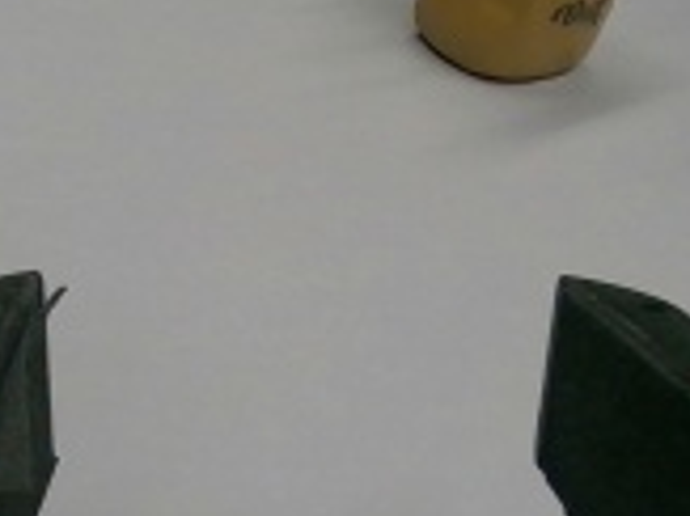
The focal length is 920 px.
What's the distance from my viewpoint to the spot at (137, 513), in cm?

20

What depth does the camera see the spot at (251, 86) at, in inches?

15

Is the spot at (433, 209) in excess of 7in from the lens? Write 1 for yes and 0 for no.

1

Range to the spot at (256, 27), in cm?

42

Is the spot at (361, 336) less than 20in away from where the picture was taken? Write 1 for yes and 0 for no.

1

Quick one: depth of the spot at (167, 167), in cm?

31

